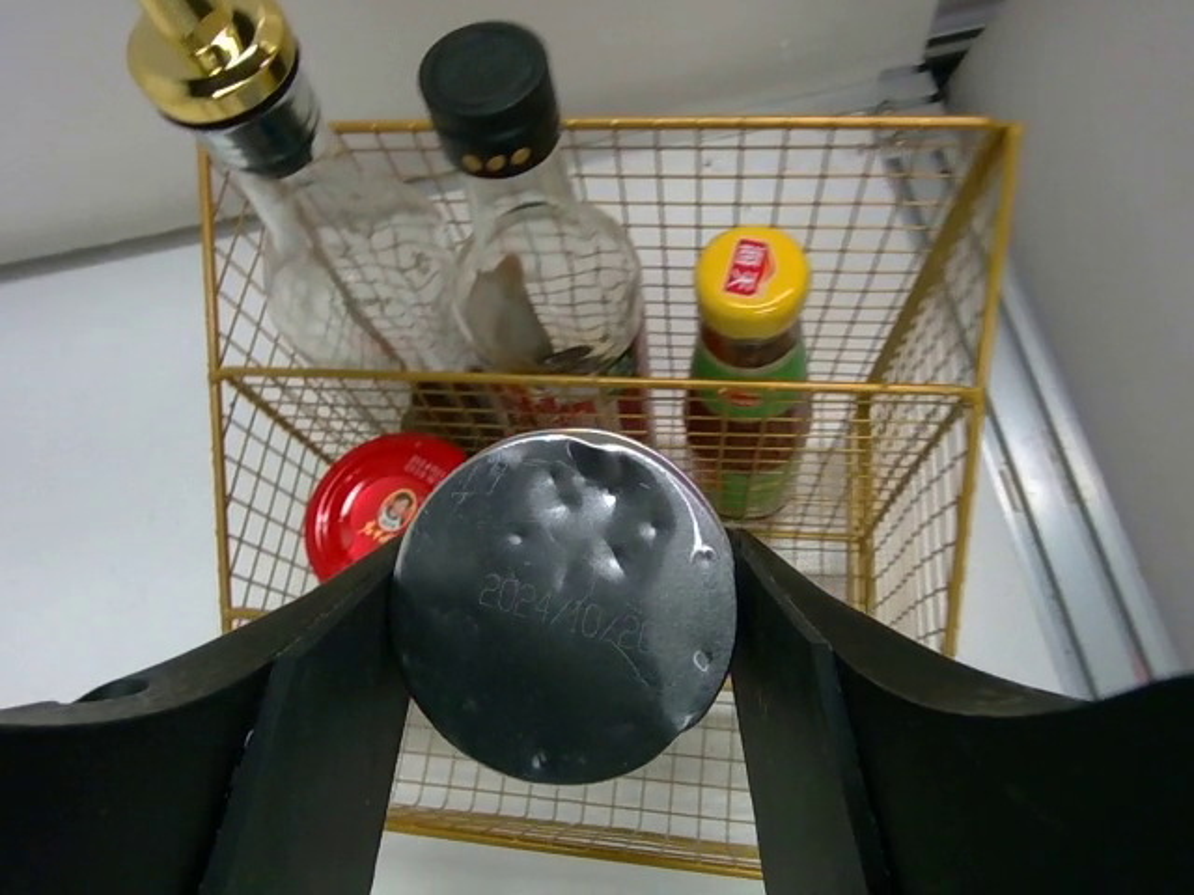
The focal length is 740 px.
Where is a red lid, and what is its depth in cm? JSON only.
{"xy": [383, 500], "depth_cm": 25.8}
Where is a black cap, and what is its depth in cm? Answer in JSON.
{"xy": [489, 94], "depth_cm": 16.5}
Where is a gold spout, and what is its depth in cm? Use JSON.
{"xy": [209, 56], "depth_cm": 15.3}
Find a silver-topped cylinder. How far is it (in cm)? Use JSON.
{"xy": [564, 601], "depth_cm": 11.9}
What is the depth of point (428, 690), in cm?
12.0
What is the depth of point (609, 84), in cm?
50.1
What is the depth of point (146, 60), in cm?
15.5
